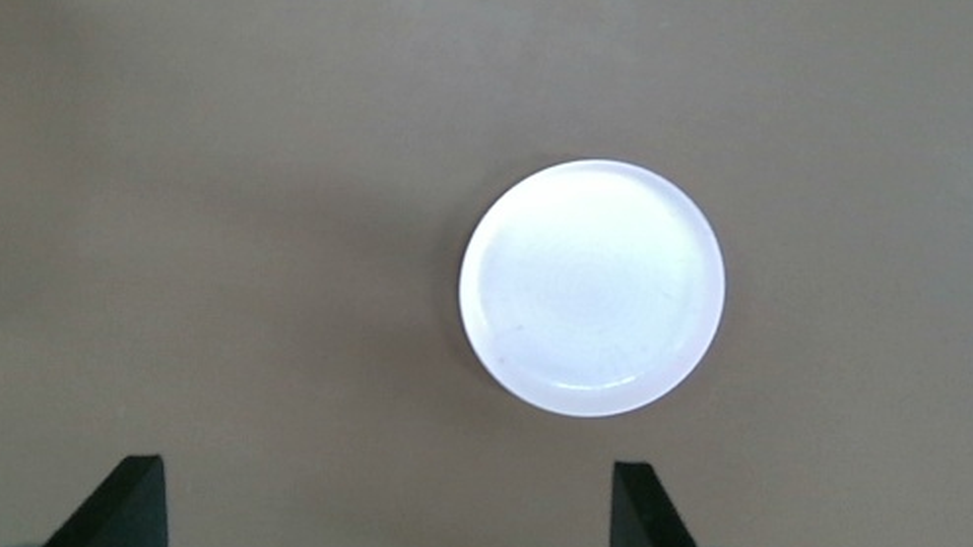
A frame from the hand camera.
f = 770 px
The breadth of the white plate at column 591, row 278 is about 18.6 cm.
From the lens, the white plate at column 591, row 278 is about 54.6 cm away.
